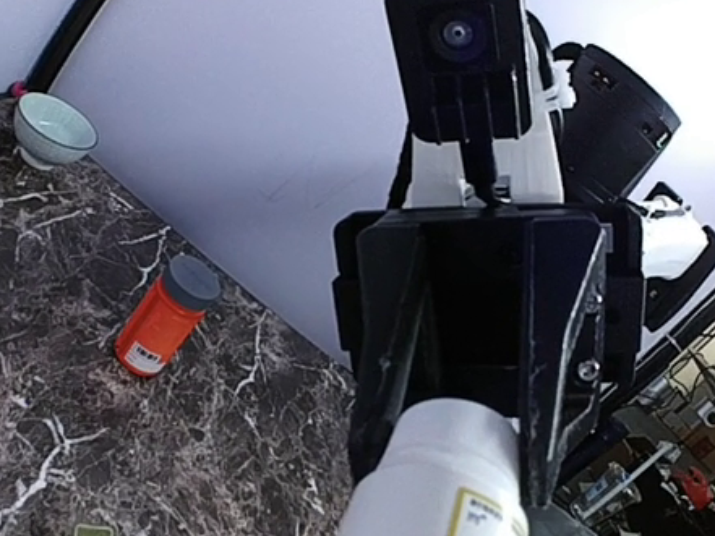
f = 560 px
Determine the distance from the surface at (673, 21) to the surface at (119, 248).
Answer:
78 cm.
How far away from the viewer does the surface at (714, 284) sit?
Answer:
77 cm.
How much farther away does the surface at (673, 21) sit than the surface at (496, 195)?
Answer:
46 cm.
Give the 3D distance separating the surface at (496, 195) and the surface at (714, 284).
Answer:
80 cm.
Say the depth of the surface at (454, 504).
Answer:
8 cm.
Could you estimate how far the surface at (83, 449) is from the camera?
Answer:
37 cm.
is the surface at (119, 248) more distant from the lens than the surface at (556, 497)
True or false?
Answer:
False.
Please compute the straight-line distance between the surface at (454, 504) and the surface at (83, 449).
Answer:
38 cm.
